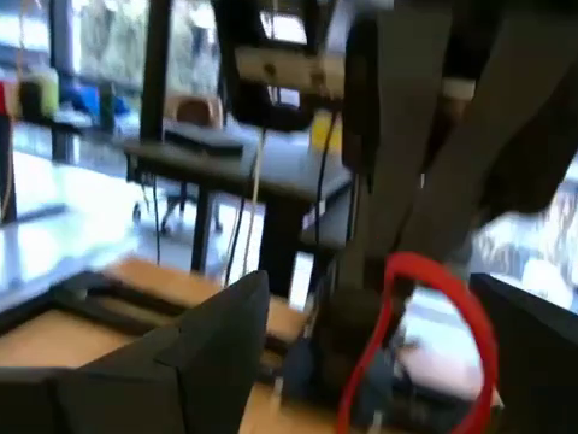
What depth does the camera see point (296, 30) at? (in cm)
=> 14.6
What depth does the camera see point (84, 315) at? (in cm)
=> 50.4
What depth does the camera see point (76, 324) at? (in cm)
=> 49.4
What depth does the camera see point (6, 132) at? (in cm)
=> 250.1
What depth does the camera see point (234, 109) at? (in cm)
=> 17.0
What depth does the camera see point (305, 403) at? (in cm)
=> 41.3
